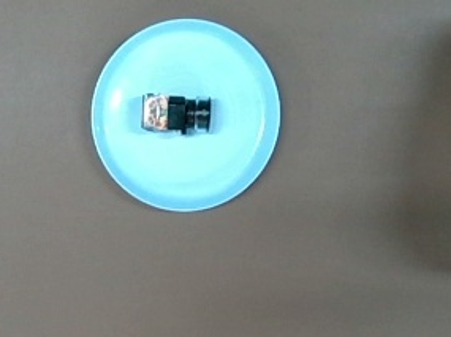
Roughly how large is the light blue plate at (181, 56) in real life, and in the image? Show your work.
Real size ≈ 18.6 cm
Edges: (185, 19), (185, 211)
Size in pixels = 211 - 19 = 192 px
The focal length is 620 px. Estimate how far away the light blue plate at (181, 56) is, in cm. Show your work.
Distance from the camera = focal length * real size / size in pixels = 620 * 18.6 / 192 = 60.1 cm
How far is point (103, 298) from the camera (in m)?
0.663
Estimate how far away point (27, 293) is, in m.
0.664
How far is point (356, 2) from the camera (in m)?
0.595
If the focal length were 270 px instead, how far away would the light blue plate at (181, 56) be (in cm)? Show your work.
Distance from the camera = focal length * real size / size in pixels = 270 * 18.6 / 192 = 26.2 cm
